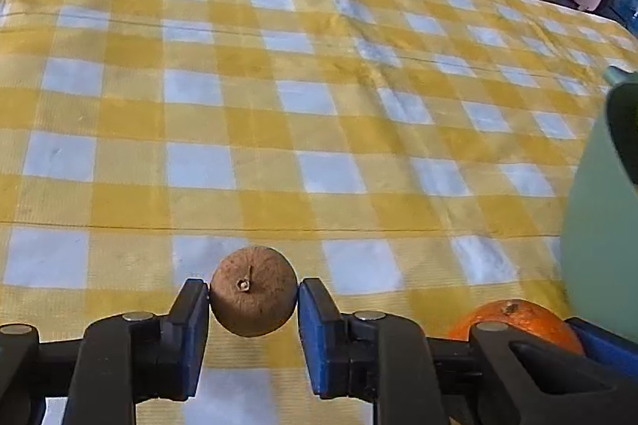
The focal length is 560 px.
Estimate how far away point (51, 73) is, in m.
0.273
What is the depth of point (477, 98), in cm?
35.1
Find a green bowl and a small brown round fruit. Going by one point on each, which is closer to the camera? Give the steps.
Green bowl: pixel (626, 280), depth: about 17.7 cm
Small brown round fruit: pixel (254, 286), depth: about 15.0 cm
Compare the depths: 15.0 < 17.7
Closer to the camera: small brown round fruit
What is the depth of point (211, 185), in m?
0.243
